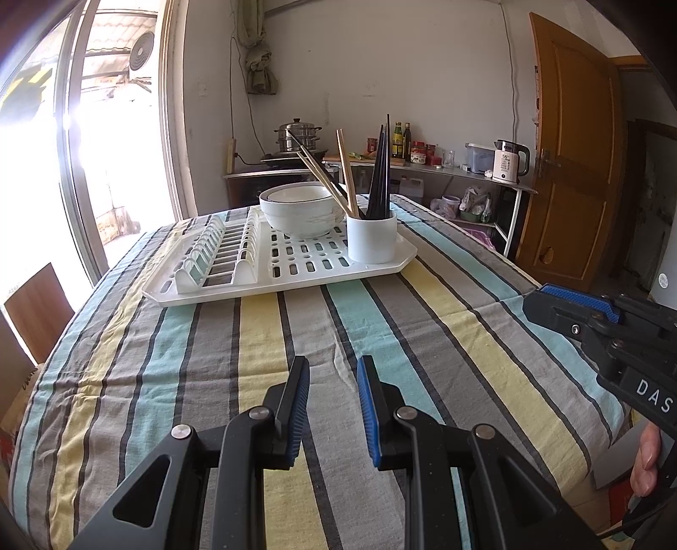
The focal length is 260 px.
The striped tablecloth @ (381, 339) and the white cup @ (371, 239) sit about 5.4 inches from each other.
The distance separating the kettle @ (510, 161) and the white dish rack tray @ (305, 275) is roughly 52.6 inches.
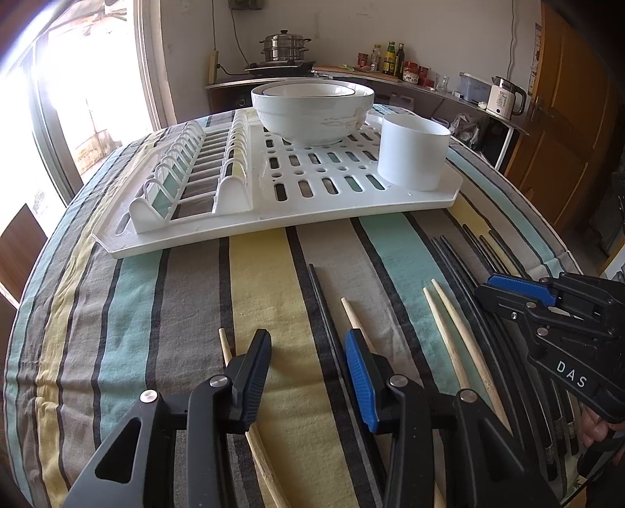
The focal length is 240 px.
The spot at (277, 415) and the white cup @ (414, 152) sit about 8.6 inches from each other.
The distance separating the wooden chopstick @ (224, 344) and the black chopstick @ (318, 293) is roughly 2.5 inches.
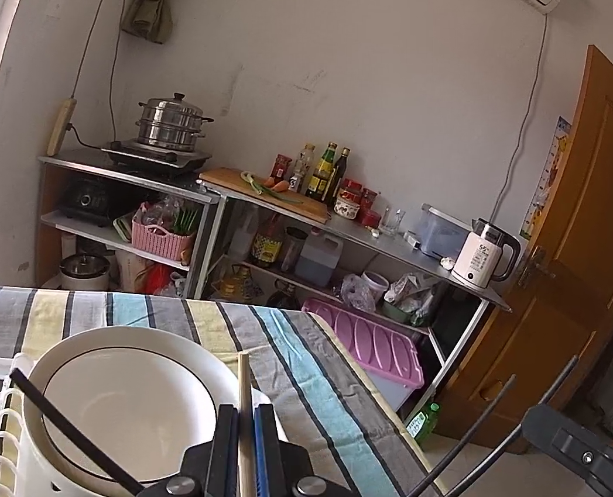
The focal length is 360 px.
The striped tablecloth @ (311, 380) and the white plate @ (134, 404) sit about 9.5 inches from each other.
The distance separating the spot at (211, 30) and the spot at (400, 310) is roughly 59.2 inches.
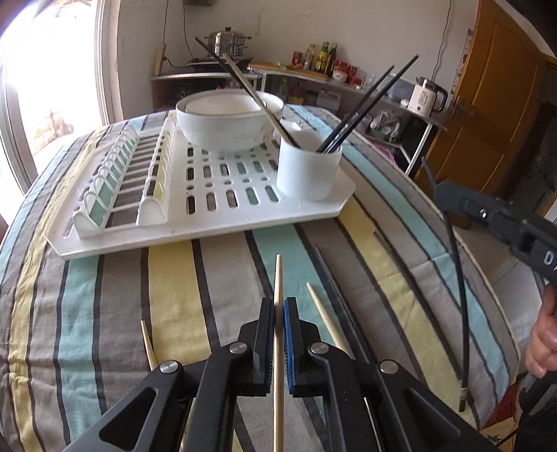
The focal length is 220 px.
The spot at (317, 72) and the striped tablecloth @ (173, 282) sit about 59.1 inches from each other.
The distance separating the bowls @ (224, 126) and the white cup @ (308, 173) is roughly 4.6 inches.
